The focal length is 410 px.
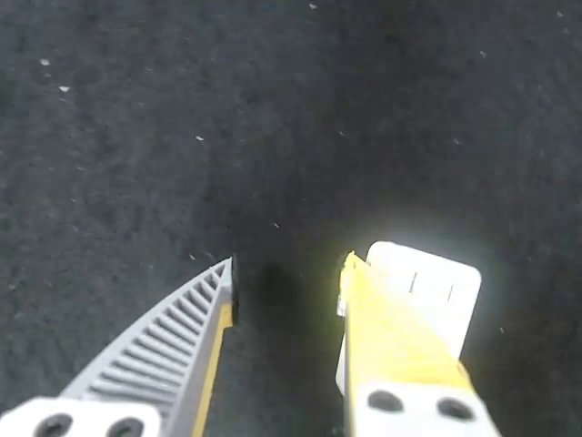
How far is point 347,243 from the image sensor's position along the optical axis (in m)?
0.136

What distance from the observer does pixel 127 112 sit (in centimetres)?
13.4

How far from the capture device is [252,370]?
0.435 ft

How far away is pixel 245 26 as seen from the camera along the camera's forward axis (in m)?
0.137

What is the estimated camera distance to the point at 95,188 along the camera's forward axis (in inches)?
5.18

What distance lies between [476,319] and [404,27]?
0.329 feet

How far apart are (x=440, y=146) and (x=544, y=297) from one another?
0.201 ft

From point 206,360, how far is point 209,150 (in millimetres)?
67

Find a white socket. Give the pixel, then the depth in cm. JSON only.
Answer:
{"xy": [428, 282], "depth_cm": 12.3}

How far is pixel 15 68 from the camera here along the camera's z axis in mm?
132

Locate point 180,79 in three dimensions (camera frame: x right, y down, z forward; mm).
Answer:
(-33, -43, 135)

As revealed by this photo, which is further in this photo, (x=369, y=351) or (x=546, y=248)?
(x=546, y=248)

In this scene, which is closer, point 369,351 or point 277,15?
point 369,351

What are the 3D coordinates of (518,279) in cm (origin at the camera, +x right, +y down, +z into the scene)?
(8.0, 2.2, 13.9)

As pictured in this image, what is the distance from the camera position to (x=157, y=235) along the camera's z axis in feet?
0.434

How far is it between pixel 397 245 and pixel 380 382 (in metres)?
0.063

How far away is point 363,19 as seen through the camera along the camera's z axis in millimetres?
140
